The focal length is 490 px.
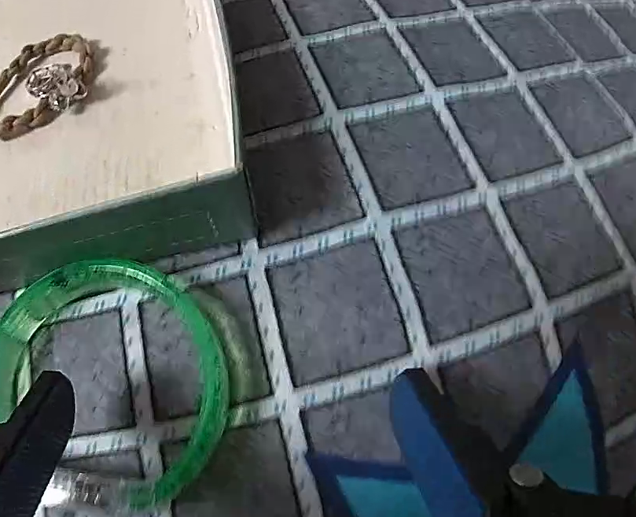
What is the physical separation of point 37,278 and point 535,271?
0.156m

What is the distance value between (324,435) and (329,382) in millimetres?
14

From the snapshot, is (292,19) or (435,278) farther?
(292,19)

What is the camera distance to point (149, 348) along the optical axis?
0.131 metres

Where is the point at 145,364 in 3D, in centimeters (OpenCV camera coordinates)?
(-4.9, 3.1, 13.0)

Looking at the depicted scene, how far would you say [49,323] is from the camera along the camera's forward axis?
13.4 cm

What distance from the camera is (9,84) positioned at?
6.83 inches

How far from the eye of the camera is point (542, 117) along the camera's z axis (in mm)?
166

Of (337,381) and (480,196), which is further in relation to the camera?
(480,196)

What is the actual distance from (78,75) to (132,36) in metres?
0.033

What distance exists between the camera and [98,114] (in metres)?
0.166

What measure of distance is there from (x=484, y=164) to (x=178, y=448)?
0.429ft

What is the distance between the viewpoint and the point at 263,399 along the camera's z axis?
12.6 cm

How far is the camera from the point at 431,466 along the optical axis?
91 millimetres

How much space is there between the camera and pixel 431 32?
185 millimetres

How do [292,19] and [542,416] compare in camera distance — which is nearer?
[542,416]

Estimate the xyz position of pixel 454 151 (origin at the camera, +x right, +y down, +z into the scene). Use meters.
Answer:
(0.047, -0.036, 0.159)
